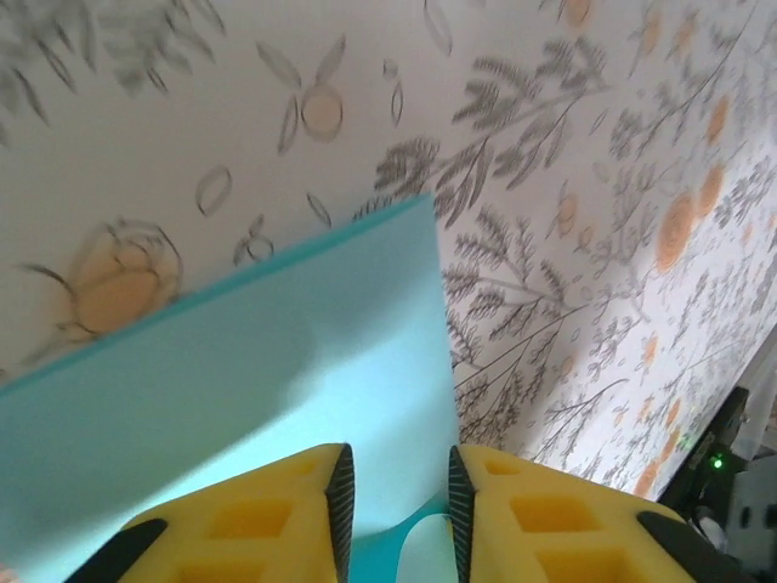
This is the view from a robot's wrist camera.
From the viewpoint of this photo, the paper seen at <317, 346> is 4 inches away.
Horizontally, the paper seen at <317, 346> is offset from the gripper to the left.
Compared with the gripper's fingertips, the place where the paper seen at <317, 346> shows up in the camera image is higher.
